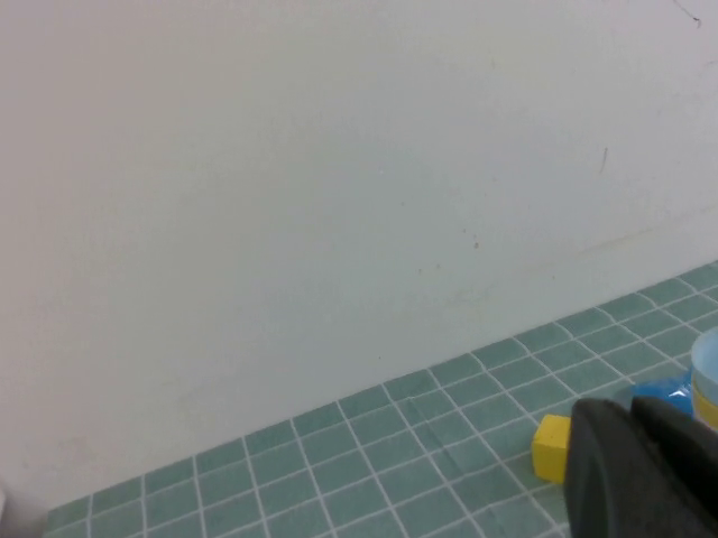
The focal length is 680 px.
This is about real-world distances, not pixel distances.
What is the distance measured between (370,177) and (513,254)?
0.191 m

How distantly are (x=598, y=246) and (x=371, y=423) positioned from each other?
323 millimetres

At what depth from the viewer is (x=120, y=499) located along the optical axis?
2.130 feet

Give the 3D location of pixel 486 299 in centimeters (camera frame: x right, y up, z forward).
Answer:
(13.5, -2.4, 74.1)

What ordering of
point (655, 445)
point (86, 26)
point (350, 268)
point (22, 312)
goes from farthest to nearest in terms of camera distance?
1. point (350, 268)
2. point (22, 312)
3. point (86, 26)
4. point (655, 445)

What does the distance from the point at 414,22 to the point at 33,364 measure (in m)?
0.449

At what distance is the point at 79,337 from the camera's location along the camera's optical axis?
611mm

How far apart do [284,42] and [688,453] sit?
1.741 ft

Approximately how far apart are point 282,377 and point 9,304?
25.7cm

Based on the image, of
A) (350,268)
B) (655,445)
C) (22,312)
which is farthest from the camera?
(350,268)

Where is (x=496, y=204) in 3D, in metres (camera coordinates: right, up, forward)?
(0.138, 0.075, 0.699)

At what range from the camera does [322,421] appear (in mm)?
691

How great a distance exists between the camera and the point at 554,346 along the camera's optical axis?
725 mm

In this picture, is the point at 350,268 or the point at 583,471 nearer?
the point at 583,471

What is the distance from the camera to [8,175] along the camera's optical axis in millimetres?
538

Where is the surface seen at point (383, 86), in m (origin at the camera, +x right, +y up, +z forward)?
(0.019, 0.170, 0.609)

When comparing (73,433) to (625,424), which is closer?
(625,424)

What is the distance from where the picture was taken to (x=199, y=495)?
0.628 meters

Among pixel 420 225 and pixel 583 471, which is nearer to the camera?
pixel 583 471

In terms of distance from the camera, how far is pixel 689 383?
55.3 cm

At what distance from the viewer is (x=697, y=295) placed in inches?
29.93

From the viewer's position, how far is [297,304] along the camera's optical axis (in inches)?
26.36

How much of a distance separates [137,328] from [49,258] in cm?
9.8
